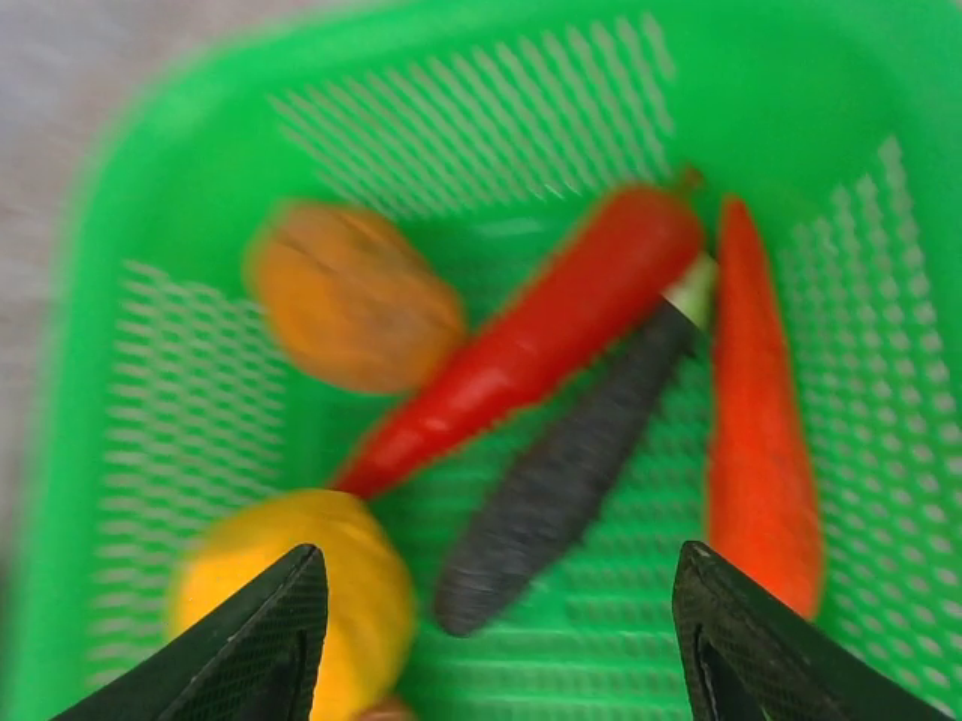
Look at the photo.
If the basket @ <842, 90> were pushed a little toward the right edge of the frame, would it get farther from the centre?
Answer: yes
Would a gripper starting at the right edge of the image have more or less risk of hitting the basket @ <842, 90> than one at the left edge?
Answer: more
